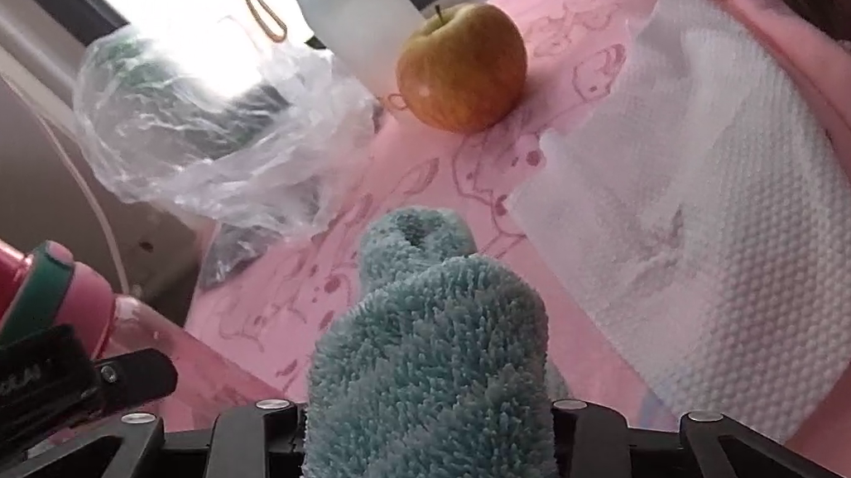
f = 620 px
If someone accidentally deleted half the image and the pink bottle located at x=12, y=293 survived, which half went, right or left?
Right
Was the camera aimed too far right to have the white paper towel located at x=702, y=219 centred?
No
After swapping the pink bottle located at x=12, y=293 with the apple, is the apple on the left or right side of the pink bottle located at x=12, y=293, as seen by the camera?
Left
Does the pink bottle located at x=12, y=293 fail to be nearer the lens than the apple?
No
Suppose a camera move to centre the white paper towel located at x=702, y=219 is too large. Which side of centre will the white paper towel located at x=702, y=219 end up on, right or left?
Left
